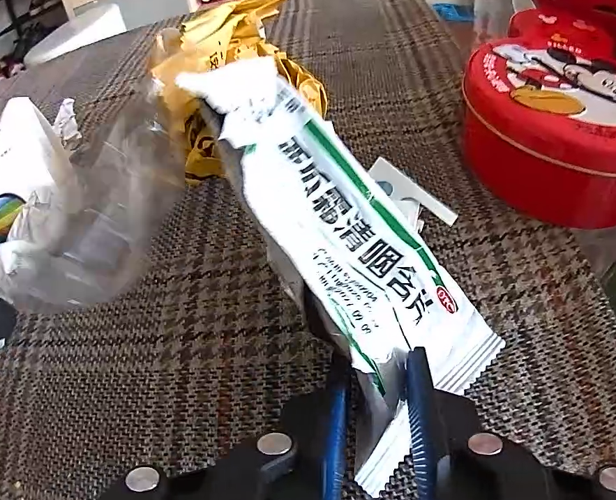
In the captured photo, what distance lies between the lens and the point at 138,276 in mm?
177

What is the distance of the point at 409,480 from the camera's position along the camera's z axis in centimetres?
10.9

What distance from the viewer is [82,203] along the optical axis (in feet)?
0.70

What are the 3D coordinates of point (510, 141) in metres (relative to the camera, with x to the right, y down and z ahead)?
(0.075, -0.042, 0.146)

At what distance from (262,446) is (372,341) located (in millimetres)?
43

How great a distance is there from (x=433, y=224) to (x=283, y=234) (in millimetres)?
82

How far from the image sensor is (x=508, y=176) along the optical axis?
0.521 feet

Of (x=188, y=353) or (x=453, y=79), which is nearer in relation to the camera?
(x=188, y=353)

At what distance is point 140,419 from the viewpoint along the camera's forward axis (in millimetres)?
135

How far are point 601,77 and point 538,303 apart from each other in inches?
4.50

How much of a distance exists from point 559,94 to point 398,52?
0.15m

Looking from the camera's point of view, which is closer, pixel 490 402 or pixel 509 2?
pixel 490 402

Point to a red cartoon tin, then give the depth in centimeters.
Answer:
[584, 135], 12.8 centimeters

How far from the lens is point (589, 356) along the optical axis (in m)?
0.12

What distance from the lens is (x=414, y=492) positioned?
107mm

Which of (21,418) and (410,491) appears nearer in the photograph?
(410,491)

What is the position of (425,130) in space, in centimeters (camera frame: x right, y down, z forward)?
(5.9, -6.2, 20.8)

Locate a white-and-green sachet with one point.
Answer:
[333,198]

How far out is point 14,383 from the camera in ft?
0.50
